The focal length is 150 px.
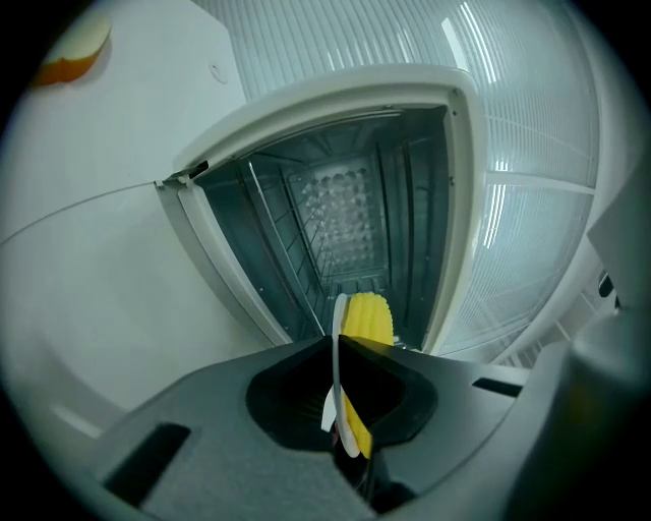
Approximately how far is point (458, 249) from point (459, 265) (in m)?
0.01

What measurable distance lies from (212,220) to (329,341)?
0.15 m

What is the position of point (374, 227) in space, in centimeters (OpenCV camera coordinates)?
(10.1, -7.6, 33.1)

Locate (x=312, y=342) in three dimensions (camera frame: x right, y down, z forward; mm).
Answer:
(-11, 52, 91)

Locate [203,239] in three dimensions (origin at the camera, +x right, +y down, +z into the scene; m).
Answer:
(-0.123, -0.021, 0.125)

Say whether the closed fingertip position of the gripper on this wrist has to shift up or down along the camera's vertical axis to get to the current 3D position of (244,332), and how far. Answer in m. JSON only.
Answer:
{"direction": "down", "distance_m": 0.043}

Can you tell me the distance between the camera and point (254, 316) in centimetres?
19.0

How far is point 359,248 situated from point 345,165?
0.19 meters

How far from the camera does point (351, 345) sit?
0.09 metres

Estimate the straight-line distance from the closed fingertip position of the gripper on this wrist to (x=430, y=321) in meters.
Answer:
0.14

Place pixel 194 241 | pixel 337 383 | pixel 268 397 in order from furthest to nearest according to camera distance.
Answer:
pixel 194 241
pixel 337 383
pixel 268 397

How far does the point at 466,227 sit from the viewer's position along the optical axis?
9.8 centimetres

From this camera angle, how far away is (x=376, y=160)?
9.35 inches

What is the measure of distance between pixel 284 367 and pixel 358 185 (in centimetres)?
31.2

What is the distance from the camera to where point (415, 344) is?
22.0 cm

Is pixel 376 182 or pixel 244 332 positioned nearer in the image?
pixel 244 332

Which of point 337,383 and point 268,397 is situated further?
point 337,383

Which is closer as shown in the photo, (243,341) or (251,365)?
(251,365)

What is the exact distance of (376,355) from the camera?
71mm

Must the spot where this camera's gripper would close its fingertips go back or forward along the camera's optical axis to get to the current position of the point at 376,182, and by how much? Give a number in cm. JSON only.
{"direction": "forward", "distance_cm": 16.2}

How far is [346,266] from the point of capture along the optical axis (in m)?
0.40

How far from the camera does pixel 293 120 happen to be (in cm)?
7.9

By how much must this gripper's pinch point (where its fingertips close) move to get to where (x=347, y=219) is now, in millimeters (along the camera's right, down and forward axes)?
(32, -147, 221)

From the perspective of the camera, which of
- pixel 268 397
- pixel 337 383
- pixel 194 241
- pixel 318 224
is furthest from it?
pixel 318 224

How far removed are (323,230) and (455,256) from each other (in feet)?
0.92

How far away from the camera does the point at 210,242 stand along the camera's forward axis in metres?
0.13

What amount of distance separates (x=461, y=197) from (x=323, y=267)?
34.3 centimetres
